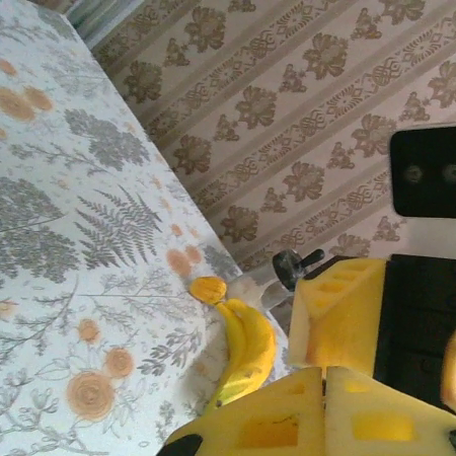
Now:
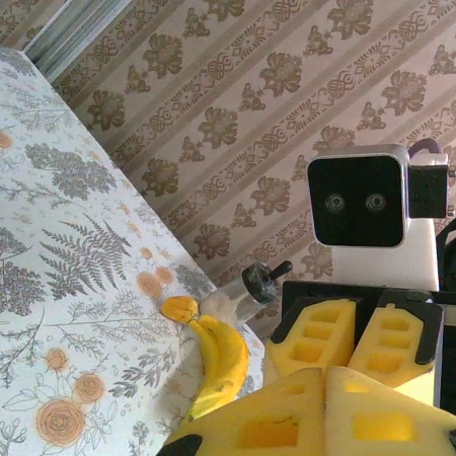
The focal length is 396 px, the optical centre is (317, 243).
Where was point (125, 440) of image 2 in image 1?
[152, 419]
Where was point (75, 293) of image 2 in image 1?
[107, 264]
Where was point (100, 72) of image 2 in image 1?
[140, 42]
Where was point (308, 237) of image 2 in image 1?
[339, 227]
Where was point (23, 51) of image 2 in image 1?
[65, 14]
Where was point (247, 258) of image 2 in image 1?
[274, 245]
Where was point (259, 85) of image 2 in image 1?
[302, 67]
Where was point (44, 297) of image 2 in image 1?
[77, 265]
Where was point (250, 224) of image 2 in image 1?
[280, 209]
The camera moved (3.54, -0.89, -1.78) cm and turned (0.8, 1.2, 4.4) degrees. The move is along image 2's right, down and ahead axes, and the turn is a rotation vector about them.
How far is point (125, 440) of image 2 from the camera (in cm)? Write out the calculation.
Match in image 1: (152, 419)
Lens distortion: small
Corrected for the turn = (152, 419) rotated by (-0.8, -1.2, -4.4) degrees = (156, 440)
Disparity in x = 156 - 125 = 31 px
Pixels from centre = 156 - 317 = -161 px
Depth = (focal length * move right - pixels from centre * move ahead) / disparity = (396 * 3.54 - (-161) * (-1.78)) / 31 = (1401.84 - 286.58) / 31 = 1115.26 / 31 = 36.0 cm
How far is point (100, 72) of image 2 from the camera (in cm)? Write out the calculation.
Match in image 1: (140, 42)
Lens distortion: small
Corrected for the turn = (140, 42) rotated by (-0.8, -1.2, -4.4) degrees = (116, 61)
Disparity in x = 116 - 100 = 16 px
Pixels from centre = 116 - 317 = -201 px
Depth = (focal length * move right - pixels from centre * move ahead) / disparity = (396 * 3.54 - (-201) * (-1.78)) / 16 = (1401.84 - 357.78) / 16 = 1044.06 / 16 = 65.3 cm
